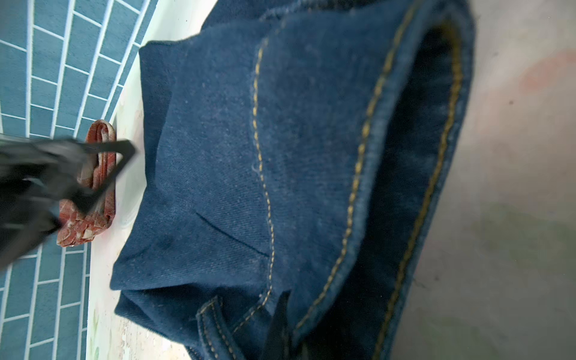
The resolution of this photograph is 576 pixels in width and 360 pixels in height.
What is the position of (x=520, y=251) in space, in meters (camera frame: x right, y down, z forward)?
(0.070, 0.018, 0.062)

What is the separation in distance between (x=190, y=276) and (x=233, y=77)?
11.5 cm

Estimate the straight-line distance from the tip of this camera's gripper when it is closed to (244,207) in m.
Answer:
0.05

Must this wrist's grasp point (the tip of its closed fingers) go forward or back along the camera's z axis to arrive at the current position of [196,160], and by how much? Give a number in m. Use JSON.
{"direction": "forward", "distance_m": 0.032}

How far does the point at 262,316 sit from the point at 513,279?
104 mm

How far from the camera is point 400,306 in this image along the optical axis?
7.8 centimetres

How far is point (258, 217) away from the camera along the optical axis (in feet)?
0.35

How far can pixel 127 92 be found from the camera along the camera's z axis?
1.348 feet

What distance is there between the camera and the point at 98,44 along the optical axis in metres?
0.40

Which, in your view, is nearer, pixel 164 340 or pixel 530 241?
pixel 530 241

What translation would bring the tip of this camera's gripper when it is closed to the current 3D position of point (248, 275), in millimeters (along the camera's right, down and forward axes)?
(-24, -5, 19)

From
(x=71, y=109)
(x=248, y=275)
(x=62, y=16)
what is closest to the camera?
(x=248, y=275)

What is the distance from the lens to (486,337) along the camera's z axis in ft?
0.21

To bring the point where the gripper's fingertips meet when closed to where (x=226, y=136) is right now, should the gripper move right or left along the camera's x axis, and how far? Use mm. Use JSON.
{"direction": "left", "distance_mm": 32}

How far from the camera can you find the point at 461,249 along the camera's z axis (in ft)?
0.23

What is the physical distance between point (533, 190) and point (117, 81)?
0.68m

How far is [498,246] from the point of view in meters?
0.07

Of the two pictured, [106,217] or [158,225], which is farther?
[106,217]

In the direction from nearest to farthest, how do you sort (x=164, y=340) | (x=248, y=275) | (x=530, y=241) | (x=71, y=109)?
(x=530, y=241), (x=248, y=275), (x=164, y=340), (x=71, y=109)

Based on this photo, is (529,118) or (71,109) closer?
(529,118)

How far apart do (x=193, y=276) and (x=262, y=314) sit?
0.05 m

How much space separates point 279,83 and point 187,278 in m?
0.13

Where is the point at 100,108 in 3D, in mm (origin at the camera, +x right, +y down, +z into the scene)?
(-498, -195, 524)

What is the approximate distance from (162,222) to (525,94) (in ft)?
0.69

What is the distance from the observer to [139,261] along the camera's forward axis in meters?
0.16

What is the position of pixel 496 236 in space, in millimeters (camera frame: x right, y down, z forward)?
(66, 14, 66)

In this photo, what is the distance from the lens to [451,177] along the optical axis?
0.242 ft
